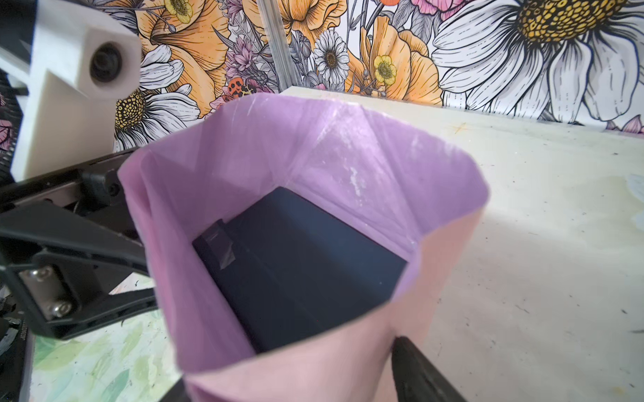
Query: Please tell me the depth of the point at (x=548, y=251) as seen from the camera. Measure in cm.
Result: 24.1 centimeters
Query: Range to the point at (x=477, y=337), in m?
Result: 0.199 meters
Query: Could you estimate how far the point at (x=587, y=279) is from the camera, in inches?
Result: 8.5 inches
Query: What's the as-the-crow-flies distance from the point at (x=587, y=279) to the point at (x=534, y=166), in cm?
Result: 15.4 centimeters
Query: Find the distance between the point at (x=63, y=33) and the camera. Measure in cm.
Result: 9.8 centimeters
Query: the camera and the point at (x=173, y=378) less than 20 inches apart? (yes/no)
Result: Yes
